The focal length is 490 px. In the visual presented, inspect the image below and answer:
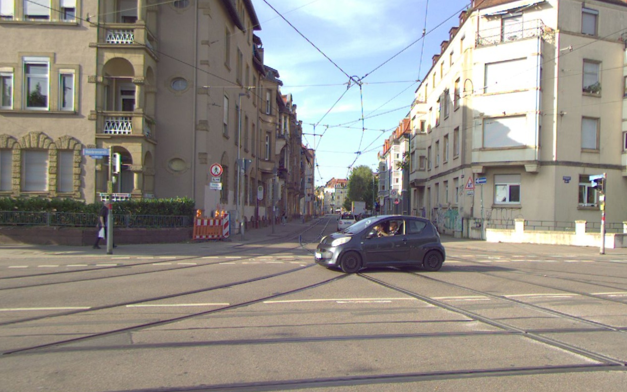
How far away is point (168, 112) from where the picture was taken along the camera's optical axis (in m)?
24.5

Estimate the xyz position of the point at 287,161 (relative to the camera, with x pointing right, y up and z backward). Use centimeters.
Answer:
(-304, 375, -5615)

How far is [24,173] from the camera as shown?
22537 millimetres

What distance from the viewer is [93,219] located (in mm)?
17367

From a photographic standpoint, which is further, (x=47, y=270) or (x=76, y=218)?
(x=76, y=218)

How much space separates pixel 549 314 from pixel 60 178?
21.7 meters

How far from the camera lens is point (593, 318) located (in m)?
7.13

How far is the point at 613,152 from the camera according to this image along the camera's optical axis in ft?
102

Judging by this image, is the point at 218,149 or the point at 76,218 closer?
the point at 76,218

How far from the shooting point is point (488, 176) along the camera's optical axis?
1239 inches

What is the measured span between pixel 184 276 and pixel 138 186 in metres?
14.0

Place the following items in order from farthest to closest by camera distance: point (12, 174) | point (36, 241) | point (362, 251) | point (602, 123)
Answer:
point (602, 123) → point (12, 174) → point (36, 241) → point (362, 251)

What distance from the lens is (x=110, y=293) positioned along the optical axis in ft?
26.1

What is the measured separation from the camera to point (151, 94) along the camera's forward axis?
2441 cm

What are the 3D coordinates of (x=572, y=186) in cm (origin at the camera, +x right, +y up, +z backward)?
(1560, 54, -2985)

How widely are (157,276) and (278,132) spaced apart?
42.8m

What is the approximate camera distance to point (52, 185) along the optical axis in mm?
22326

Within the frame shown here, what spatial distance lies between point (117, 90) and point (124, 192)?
542 centimetres

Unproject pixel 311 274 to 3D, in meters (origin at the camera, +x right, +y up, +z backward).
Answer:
(-0.06, -1.69, -10.90)

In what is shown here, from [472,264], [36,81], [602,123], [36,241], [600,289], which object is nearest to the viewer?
[600,289]

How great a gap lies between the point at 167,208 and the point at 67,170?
533 cm

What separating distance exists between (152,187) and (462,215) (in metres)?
19.4

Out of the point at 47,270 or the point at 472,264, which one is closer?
the point at 47,270
